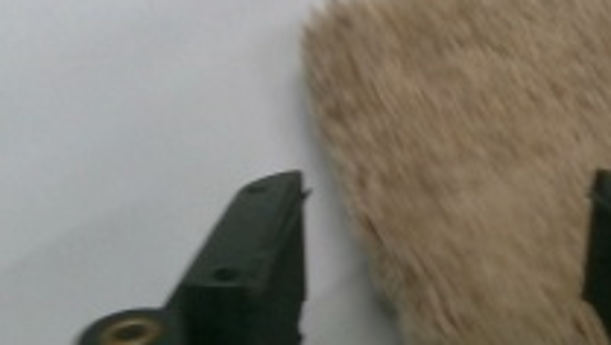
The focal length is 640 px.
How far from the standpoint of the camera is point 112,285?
144 millimetres

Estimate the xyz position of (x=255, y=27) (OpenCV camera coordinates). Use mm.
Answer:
(-13, -40, 180)

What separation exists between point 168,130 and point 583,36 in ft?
0.36

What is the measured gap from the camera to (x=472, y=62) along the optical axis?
159 millimetres

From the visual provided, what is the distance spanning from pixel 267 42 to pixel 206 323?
0.12m

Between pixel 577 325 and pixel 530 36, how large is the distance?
0.08 m

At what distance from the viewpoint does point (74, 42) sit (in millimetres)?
175

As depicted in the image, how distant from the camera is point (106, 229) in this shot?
0.15 metres

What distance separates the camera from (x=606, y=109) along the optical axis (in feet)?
0.50

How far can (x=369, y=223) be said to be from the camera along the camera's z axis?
143 millimetres

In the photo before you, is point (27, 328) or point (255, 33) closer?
point (27, 328)

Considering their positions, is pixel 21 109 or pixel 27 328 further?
pixel 21 109

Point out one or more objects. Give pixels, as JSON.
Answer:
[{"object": "towel", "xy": [577, 258]}]

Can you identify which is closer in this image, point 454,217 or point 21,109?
point 454,217

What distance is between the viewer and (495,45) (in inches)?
6.33

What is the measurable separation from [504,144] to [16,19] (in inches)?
5.17

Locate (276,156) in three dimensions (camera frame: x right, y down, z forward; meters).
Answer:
(-0.007, -0.004, 0.161)

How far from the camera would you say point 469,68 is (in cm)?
15.8
